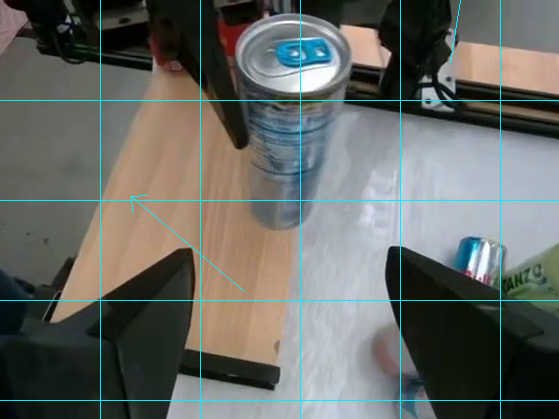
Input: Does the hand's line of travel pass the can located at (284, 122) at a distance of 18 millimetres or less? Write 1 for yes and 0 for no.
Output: 0
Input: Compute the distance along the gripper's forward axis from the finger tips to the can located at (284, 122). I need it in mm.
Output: 83
